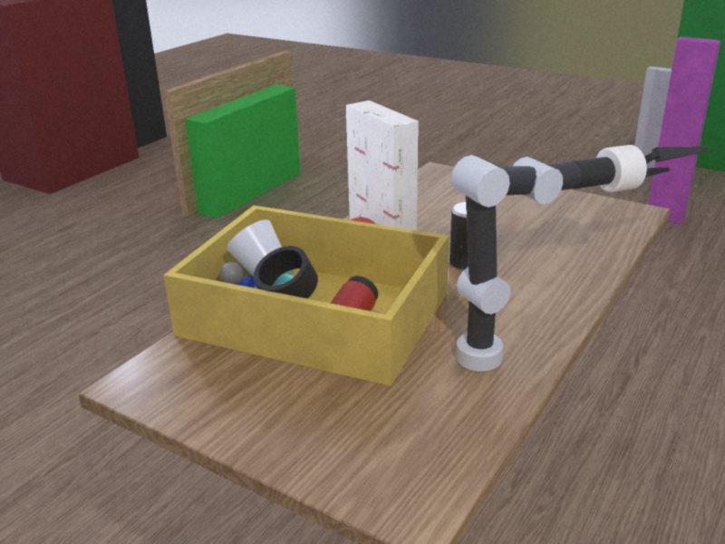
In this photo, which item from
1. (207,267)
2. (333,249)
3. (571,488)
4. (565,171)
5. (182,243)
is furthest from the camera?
(182,243)

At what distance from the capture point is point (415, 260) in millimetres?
1384

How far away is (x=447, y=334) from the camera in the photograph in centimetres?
128.9

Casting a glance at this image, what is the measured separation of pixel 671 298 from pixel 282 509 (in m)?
1.687

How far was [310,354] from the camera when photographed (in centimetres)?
119.8

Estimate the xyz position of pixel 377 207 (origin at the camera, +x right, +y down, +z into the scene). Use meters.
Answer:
(0.031, -0.133, 1.545)

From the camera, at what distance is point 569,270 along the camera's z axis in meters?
1.474

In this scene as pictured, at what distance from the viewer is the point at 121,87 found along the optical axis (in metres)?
4.037

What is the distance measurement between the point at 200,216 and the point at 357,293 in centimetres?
242.5

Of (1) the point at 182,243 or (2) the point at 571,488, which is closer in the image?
(2) the point at 571,488

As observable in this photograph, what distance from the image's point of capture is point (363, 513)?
0.941m

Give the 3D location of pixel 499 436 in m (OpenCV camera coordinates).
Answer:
(0.193, 0.232, 1.060)

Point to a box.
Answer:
(381, 165)

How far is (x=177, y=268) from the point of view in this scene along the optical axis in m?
1.261

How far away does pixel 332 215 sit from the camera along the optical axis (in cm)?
352.2

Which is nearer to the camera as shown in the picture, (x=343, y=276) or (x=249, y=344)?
(x=249, y=344)

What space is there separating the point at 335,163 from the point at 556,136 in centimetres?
134.2

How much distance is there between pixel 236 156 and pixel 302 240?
2.166 metres
